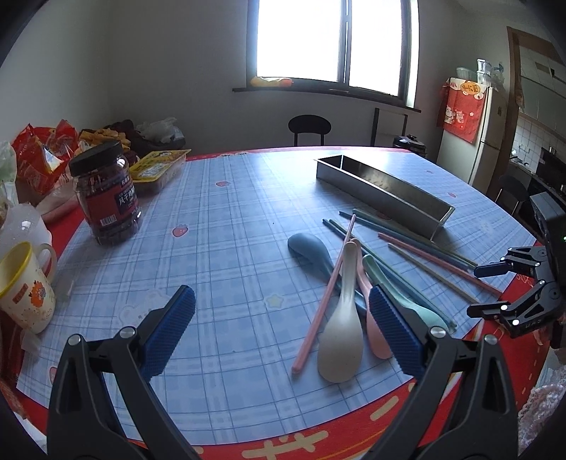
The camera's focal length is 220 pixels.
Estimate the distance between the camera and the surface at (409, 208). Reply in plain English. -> The depth at the surface at (409, 208) is 29.6 centimetres.
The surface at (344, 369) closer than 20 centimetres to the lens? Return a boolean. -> True
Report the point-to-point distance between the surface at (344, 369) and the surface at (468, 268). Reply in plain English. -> Measured point to point, the surface at (344, 369) and the surface at (468, 268) are 25.3 centimetres apart.
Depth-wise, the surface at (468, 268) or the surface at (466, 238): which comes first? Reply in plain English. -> Between the surface at (468, 268) and the surface at (466, 238), the one closer to the camera is the surface at (468, 268).
